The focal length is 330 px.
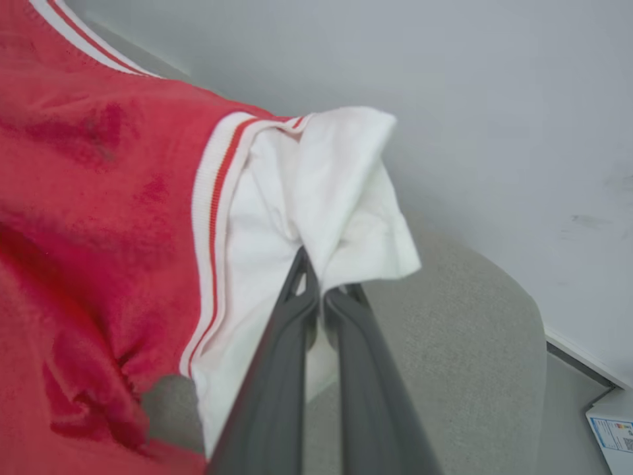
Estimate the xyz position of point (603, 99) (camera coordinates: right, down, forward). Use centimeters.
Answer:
(33.0, -15.9, 35.2)

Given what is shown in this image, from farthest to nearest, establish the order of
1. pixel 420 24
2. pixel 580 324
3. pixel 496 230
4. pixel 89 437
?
pixel 580 324 → pixel 496 230 → pixel 420 24 → pixel 89 437

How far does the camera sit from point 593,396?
791 millimetres

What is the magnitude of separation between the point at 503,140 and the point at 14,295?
1.778 feet

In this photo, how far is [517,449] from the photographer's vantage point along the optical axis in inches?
13.13

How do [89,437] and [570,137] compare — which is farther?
[570,137]

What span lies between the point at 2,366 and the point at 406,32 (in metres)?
0.498

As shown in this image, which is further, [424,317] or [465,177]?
[465,177]

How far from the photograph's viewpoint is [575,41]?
0.325m

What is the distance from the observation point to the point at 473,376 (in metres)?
0.346

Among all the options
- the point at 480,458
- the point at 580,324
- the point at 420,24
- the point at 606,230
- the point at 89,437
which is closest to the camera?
the point at 89,437

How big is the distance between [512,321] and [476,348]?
0.255 feet

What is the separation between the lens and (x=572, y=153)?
414mm

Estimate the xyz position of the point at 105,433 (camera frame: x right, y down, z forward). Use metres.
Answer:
(-0.134, 0.124, 0.199)

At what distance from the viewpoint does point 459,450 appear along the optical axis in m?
0.311

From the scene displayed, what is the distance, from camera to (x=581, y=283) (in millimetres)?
585

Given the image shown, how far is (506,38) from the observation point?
0.351m

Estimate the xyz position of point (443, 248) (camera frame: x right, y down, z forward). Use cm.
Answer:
(16.3, 1.4, 41.3)

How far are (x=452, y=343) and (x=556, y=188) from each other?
11.77 inches

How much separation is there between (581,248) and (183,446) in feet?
2.071

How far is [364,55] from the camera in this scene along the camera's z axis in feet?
1.445

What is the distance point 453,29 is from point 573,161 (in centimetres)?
23.9
